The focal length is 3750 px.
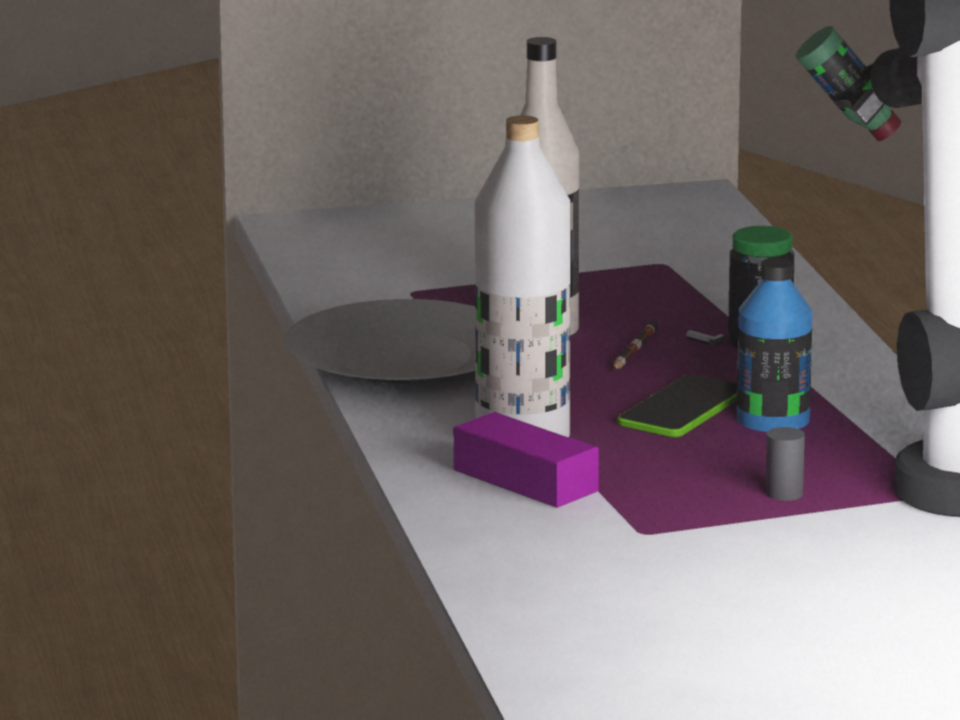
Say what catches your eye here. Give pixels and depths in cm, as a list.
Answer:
- bottle [523, 285]: 342.6 cm
- pen [635, 345]: 373.5 cm

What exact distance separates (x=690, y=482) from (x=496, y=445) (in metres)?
0.182

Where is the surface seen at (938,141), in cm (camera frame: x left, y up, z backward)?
(-40.1, 19.1, -328.0)

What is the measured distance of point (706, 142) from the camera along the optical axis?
4.260 metres

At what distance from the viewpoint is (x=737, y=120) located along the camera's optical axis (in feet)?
13.975

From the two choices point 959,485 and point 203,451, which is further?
point 203,451

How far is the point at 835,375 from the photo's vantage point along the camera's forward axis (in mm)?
3679

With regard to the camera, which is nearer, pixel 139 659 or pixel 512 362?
pixel 512 362

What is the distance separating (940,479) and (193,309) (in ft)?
10.001

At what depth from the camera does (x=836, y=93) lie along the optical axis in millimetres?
3553

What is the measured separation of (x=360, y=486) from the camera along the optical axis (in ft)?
14.141

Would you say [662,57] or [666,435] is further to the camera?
[662,57]

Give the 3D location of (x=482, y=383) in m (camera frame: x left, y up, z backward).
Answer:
(-0.002, -0.022, -3.482)

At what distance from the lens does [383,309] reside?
12.526 feet

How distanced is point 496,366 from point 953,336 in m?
0.434

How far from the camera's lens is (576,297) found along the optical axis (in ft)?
12.429

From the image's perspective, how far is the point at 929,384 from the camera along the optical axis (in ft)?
10.826

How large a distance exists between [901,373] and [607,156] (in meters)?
0.935
